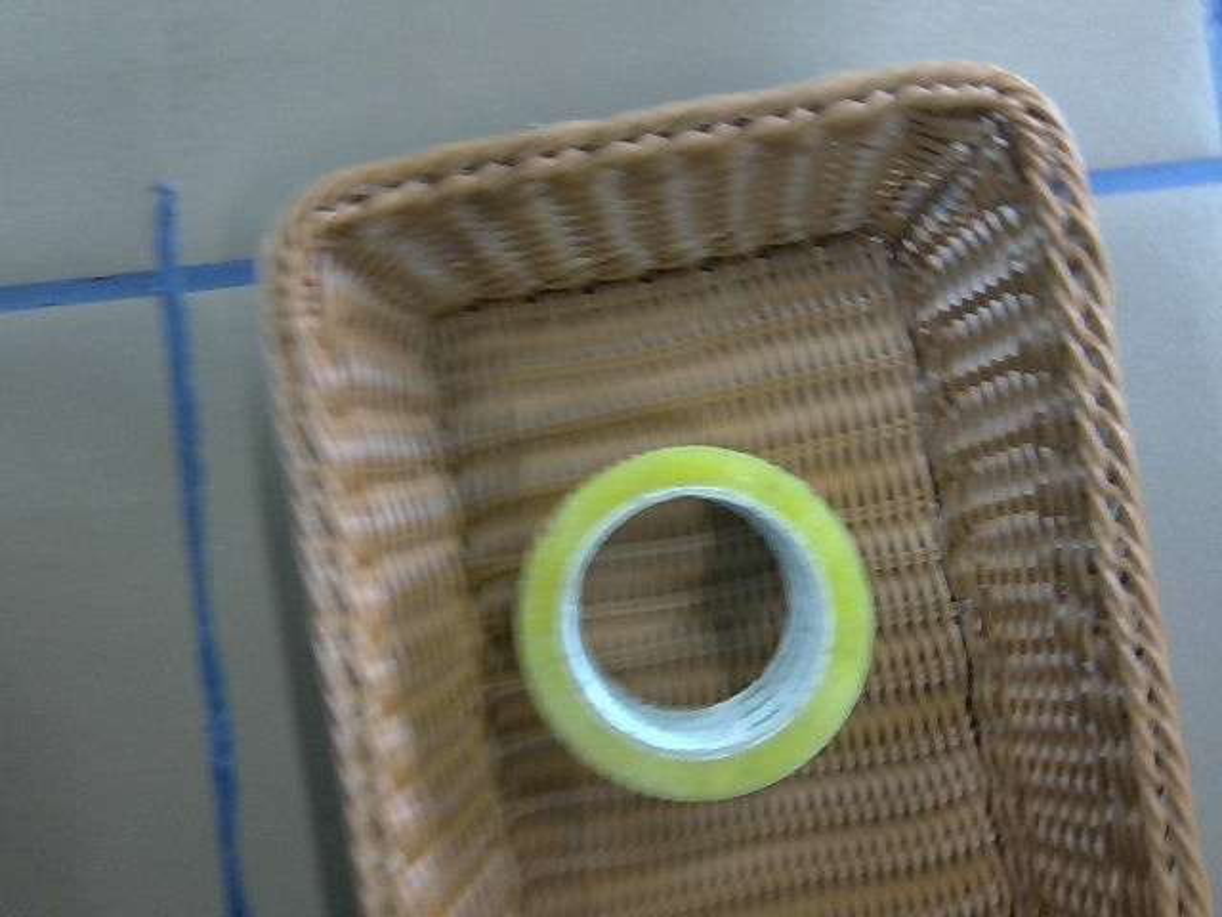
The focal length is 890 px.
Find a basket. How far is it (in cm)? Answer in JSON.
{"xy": [837, 277], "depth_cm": 32.7}
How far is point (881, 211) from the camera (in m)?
0.31
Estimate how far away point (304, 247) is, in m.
0.28
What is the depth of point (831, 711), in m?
0.29
